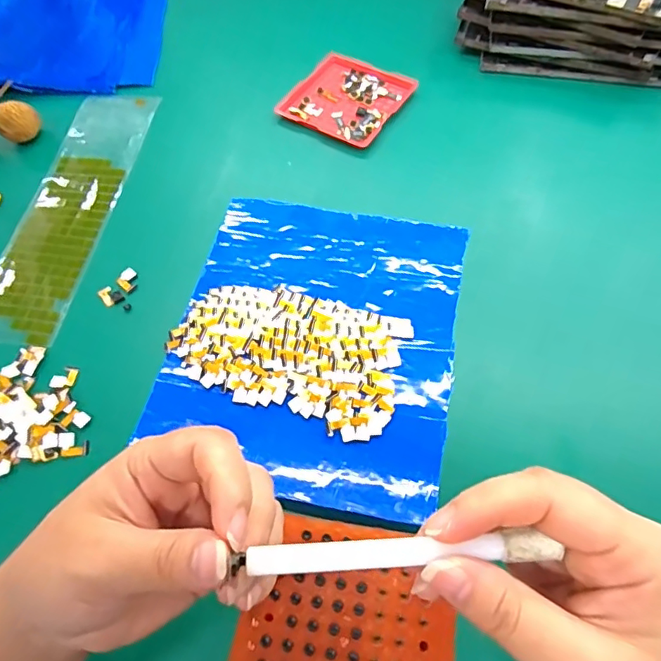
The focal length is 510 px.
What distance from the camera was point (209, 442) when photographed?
178 millimetres

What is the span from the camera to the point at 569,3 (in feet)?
1.46

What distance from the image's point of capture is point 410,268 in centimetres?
38.8

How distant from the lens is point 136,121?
48.0 centimetres

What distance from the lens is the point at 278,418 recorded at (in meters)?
0.33

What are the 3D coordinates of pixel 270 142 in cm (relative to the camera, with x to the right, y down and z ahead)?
(-5.5, -17.1, 46.5)

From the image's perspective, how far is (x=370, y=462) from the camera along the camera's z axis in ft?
1.05

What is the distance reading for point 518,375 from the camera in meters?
0.35

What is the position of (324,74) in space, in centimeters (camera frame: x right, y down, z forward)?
(-0.6, -24.9, 49.9)

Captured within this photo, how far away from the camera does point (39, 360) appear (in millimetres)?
359

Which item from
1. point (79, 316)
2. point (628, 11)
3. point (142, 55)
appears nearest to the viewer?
point (79, 316)

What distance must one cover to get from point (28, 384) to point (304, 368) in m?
0.19

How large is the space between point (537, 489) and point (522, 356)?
0.21m

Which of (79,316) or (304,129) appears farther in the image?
(304,129)

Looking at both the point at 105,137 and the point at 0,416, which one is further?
the point at 105,137

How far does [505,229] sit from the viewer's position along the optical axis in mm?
413

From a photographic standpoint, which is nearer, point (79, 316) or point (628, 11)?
point (79, 316)

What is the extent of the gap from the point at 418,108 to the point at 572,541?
0.41m

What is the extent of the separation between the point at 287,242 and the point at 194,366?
0.409 ft

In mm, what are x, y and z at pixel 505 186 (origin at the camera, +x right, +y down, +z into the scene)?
(149, -122, 436)

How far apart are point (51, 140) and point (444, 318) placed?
400mm

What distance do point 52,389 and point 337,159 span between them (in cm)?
28.8

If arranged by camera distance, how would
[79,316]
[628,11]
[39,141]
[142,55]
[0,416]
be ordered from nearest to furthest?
[0,416] → [79,316] → [628,11] → [39,141] → [142,55]
